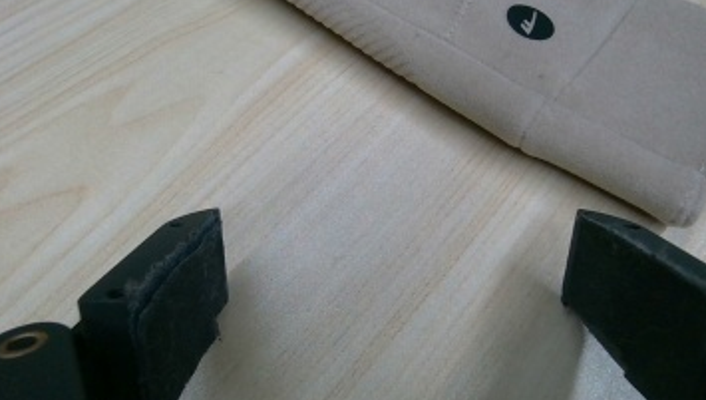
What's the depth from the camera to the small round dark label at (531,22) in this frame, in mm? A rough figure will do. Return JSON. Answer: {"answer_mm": 130}
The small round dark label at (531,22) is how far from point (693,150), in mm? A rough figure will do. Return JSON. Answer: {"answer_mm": 57}
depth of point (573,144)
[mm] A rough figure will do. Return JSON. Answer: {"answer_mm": 113}
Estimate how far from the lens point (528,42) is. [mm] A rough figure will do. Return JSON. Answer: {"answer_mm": 126}
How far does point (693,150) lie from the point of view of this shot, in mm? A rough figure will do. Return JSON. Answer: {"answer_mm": 112}
